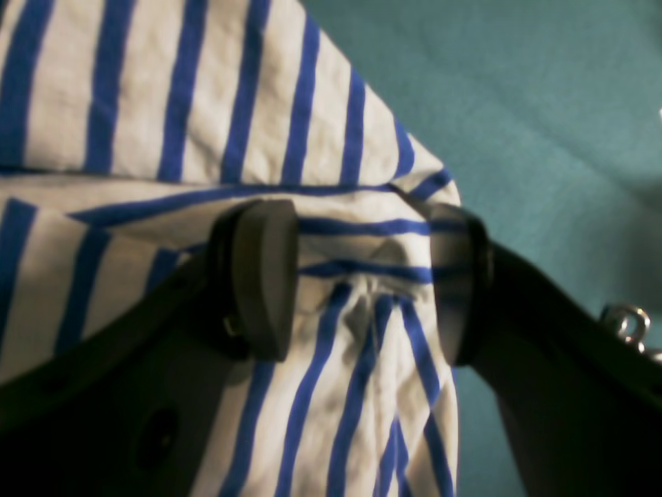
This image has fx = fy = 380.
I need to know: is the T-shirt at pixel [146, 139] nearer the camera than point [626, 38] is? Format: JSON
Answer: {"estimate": true}
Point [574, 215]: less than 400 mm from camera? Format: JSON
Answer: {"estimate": true}
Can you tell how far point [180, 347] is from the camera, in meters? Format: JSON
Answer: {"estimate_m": 0.072}
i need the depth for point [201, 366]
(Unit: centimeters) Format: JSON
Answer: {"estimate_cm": 8.0}
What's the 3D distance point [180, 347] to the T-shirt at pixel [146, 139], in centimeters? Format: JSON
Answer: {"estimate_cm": 5.8}
